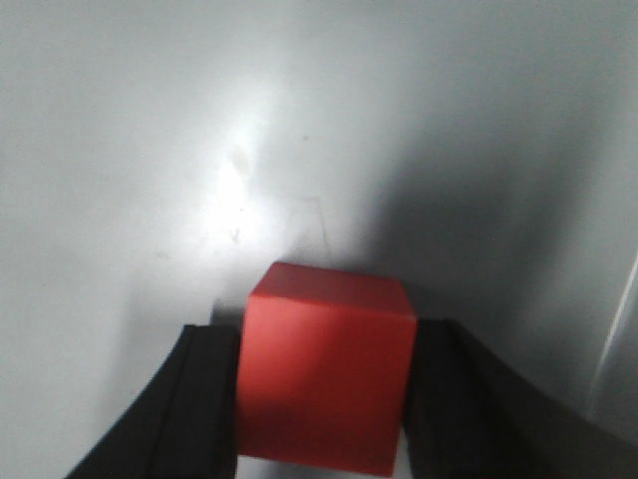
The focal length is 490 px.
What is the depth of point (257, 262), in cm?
13.7
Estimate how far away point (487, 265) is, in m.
0.131
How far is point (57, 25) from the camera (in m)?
0.137
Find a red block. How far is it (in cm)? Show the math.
Pixel: (329, 338)
Opposite edges: (241, 355), (405, 380)
Span in pixels = √((405 - 241)² + (380 - 355)²) = 166 px
Actual span ≈ 3.3 cm
Distance = focal length · actual span / span in pixels = 490 · 3.3 / 166 = 9.7 cm
